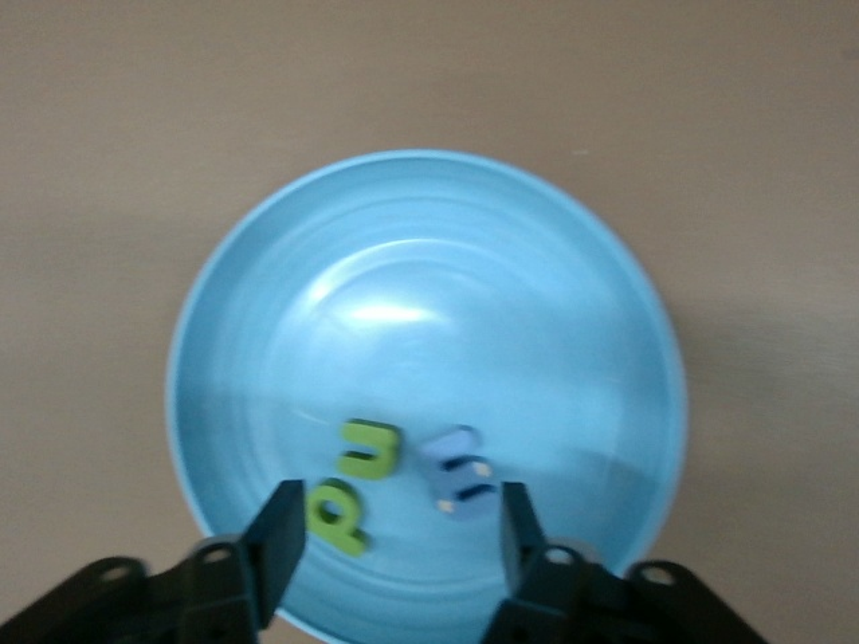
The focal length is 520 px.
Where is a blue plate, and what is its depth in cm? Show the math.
Position in the image: (430, 267)
Endpoints: (189, 504), (651, 285)
Apparent size = √((651 − 189)² + (504 − 285)²) = 511 px
Physical size ≈ 19.8 cm
Depth = focal length × physical size / apparent size = 520 × 19.8 / 511 = 20.1 cm
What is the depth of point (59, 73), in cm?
23.5
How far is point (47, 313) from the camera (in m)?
0.242
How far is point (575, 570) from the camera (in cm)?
10.9
